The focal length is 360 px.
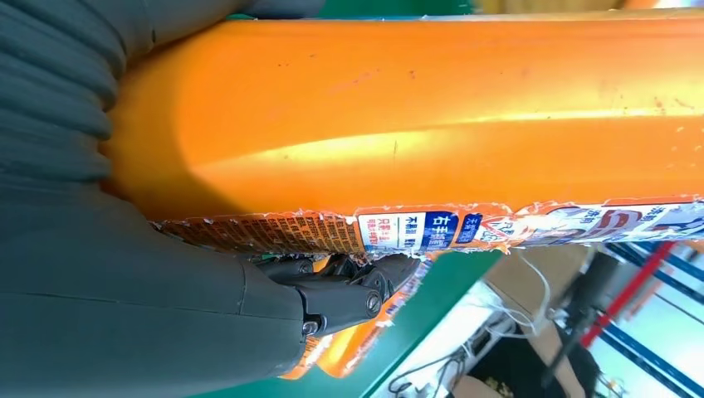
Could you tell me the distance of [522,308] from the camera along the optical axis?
2.367ft

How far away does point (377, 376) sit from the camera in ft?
2.27

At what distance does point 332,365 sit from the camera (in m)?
0.42

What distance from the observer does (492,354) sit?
3.270ft

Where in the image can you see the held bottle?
[416, 116]
